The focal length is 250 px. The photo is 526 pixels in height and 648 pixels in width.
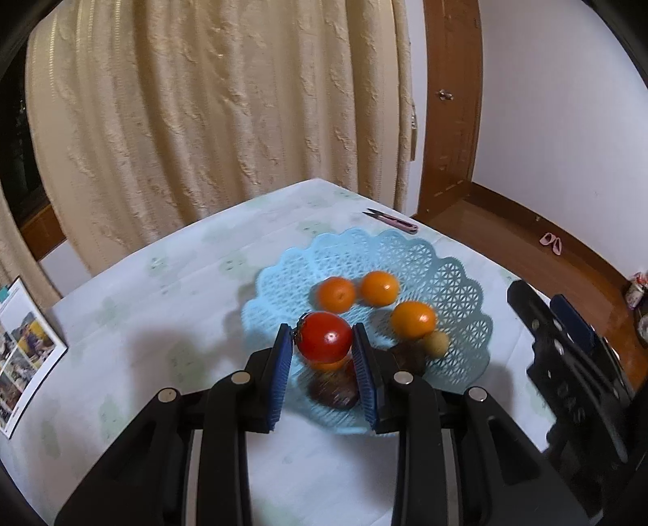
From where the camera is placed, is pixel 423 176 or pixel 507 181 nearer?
pixel 423 176

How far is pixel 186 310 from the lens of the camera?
27.6 cm

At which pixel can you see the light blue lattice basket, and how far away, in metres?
(457, 278), 0.225 metres

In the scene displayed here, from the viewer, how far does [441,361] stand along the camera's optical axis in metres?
0.191

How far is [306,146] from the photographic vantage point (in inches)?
27.27

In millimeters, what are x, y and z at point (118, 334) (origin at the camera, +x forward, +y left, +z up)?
(243, 273, -90)

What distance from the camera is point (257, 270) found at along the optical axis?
1.058 ft

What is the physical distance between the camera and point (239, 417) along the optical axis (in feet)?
0.201

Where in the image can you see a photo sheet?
[24,344]

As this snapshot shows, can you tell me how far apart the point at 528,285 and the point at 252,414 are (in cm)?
16.0

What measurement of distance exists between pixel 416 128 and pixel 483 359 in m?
1.270

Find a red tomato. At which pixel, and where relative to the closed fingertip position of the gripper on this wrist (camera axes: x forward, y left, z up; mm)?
(325, 336), offset (-21, -2, 3)

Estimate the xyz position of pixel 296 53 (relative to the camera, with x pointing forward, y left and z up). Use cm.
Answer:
(49.4, 6.8, 58.8)

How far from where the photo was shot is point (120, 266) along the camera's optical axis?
31.9 cm

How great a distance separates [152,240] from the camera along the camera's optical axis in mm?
492

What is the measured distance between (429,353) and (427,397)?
0.461 ft

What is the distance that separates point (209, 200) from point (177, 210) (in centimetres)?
9.6

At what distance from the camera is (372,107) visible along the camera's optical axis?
0.712m

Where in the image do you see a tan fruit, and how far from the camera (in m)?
(436,342), 0.188 m

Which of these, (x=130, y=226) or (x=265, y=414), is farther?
(x=130, y=226)

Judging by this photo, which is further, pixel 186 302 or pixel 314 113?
pixel 314 113
